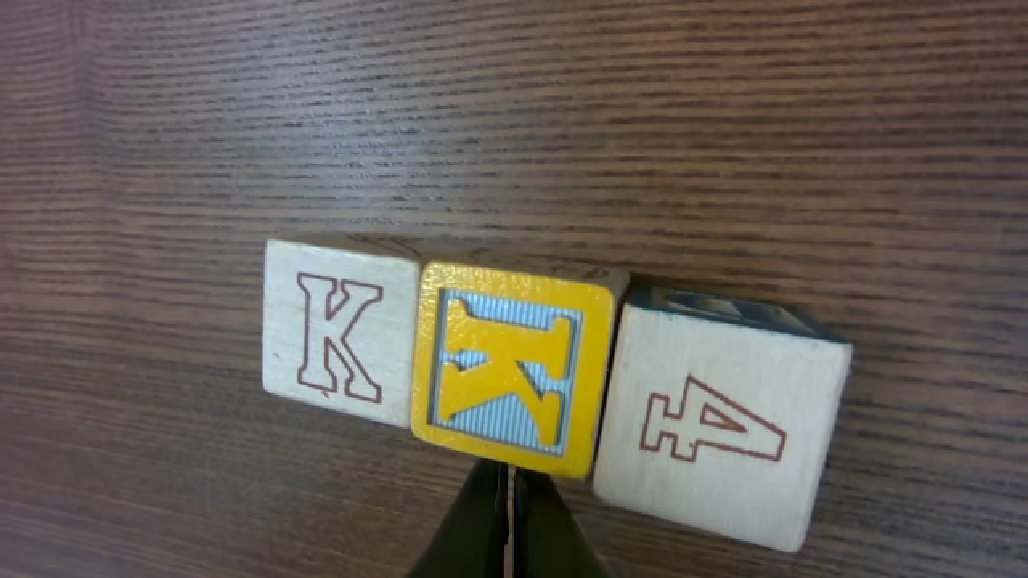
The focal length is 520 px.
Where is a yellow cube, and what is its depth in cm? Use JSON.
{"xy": [516, 326], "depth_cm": 7.7}
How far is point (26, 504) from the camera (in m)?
0.164
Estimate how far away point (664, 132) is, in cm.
9.6
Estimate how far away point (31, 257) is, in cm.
15.0
